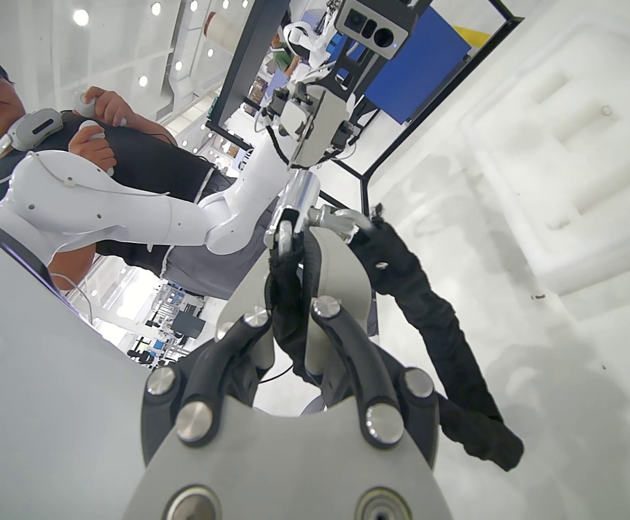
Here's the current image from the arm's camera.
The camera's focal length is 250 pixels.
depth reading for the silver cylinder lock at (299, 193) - 127 millimetres
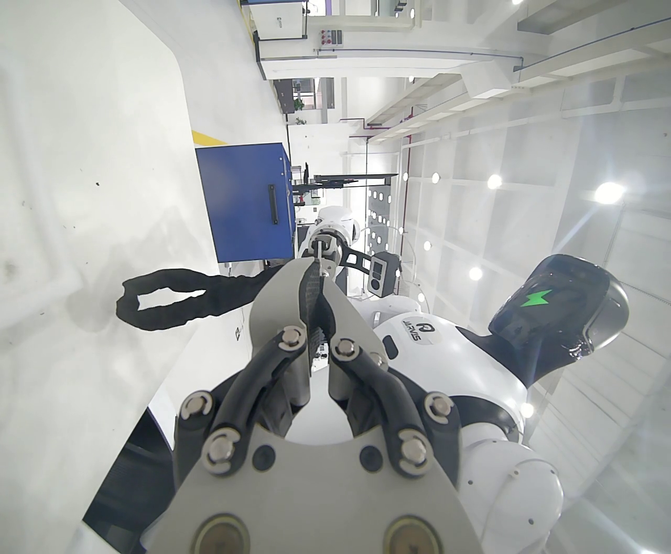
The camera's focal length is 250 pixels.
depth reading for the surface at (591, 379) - 2969 millimetres
